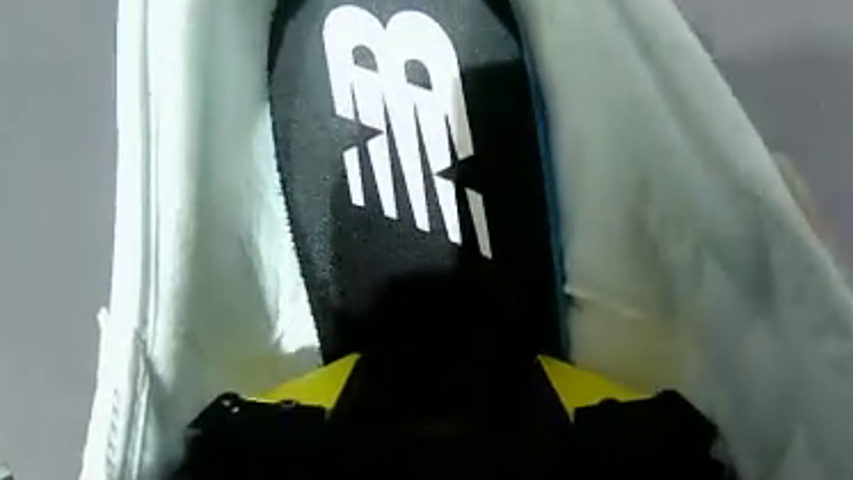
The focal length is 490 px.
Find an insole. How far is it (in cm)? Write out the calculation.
Location: (405, 113)
Edge pixels: (278, 157), (540, 129)
Span in pixels = sqrt((540 - 278)**2 + (157 - 129)**2) = 263 px
Actual span ~ 5.8 cm
Distance = focal length * actual span / span in pixels = 490 * 5.8 / 263 = 10.8 cm
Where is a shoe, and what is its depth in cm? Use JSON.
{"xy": [410, 62], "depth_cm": 10.0}
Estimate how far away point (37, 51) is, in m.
0.178
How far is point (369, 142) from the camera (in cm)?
10.3
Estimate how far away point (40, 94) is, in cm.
17.6
